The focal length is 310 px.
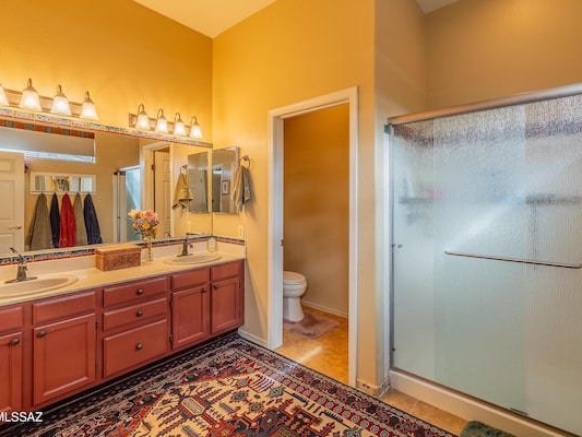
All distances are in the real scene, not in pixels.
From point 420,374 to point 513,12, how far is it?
285 centimetres

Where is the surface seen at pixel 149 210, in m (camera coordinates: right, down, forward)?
(-1.31, -0.08, 2.92)

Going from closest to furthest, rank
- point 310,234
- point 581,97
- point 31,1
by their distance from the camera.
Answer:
point 581,97 < point 31,1 < point 310,234

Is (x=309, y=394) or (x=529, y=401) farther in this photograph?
(x=309, y=394)

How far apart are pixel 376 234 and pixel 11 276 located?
2528 millimetres

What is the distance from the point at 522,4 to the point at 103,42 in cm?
336

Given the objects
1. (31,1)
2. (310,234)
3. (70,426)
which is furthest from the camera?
(310,234)

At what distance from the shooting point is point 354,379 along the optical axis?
7.28 ft

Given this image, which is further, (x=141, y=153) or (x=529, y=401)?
(x=141, y=153)

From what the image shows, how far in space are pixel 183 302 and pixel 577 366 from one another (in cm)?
262

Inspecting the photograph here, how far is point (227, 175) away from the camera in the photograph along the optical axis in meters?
3.17

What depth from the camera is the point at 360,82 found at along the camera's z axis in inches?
85.1

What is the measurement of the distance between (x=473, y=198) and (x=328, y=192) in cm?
200

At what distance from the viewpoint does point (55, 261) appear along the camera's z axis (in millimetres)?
2379

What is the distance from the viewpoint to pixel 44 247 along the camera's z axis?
7.65ft

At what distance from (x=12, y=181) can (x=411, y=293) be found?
2.94m

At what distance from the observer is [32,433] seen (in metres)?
1.83

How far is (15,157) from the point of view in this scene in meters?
2.24

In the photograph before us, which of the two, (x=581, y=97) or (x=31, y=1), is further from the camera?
(x=31, y=1)

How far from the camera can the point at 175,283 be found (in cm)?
252

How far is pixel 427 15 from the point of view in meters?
2.82

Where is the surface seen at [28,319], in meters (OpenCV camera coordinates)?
(-1.51, 0.58, 1.84)

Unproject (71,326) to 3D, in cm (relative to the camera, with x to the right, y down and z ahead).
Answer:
(-138, 68, 199)
